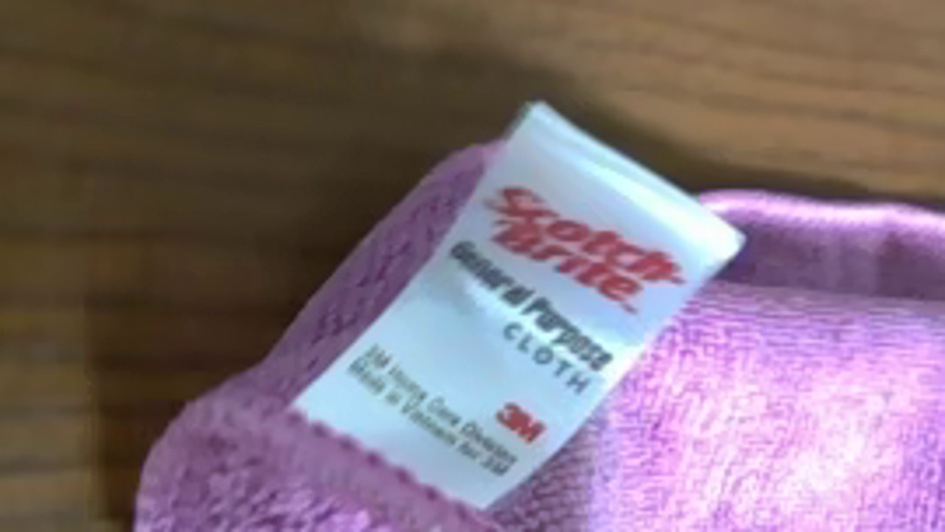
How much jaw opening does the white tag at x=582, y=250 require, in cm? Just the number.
2.6

